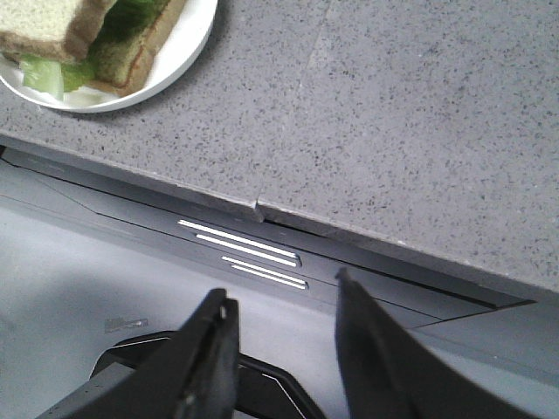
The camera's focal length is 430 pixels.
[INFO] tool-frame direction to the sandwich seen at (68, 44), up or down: up
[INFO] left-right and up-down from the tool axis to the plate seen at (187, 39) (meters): 0.072 left; 0.069 up
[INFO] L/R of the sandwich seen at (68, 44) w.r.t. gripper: left
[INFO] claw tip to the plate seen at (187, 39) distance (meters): 0.266
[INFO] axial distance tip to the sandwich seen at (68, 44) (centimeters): 17.1
